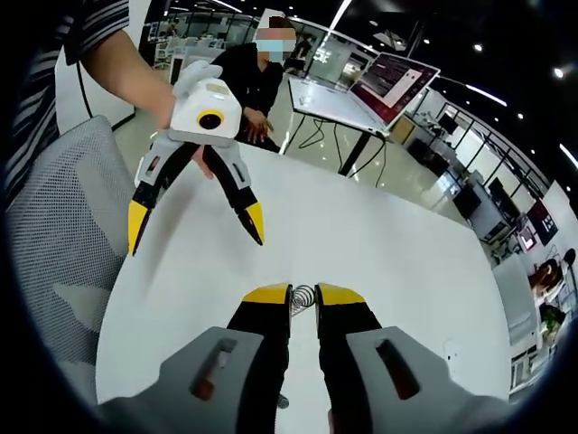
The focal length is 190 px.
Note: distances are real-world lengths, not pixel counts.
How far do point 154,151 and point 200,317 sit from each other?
0.636 feet

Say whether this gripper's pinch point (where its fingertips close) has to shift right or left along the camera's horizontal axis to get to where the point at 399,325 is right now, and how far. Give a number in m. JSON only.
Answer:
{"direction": "right", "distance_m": 0.180}

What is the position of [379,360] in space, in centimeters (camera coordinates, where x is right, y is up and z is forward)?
(2.6, -4.7, 4.1)

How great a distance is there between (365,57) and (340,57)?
61.7 centimetres

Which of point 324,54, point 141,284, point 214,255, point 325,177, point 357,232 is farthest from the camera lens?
point 324,54

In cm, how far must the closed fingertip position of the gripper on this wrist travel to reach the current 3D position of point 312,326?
13.7

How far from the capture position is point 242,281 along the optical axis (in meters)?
0.237

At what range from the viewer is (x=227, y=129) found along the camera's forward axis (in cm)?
17.5

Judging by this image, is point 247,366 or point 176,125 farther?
point 176,125

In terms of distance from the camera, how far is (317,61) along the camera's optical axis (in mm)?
3658

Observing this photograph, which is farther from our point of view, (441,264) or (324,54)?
(324,54)

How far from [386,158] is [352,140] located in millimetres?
744

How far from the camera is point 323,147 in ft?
7.184

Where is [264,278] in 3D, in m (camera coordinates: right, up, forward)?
(-0.046, -0.095, 0.253)

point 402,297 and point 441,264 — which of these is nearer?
point 402,297

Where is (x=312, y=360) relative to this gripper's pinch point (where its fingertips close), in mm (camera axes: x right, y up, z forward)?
(15, -129, 61)

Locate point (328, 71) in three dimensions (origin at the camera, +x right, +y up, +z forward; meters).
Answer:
(0.761, 3.377, 3.772)

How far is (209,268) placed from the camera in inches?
9.07

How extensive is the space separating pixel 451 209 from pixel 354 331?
3874 millimetres

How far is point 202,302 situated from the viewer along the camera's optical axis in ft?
0.638

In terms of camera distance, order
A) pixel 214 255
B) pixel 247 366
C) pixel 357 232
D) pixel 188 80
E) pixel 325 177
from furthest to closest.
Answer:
pixel 325 177
pixel 357 232
pixel 214 255
pixel 188 80
pixel 247 366

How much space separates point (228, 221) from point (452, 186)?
480.0 centimetres

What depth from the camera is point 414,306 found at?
30.2 cm

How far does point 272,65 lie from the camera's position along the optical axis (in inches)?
33.00

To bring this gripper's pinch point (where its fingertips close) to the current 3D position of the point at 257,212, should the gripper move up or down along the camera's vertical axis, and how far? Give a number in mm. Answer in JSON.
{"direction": "up", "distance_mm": 59}

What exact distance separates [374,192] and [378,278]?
0.293m

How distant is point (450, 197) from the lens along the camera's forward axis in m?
3.059
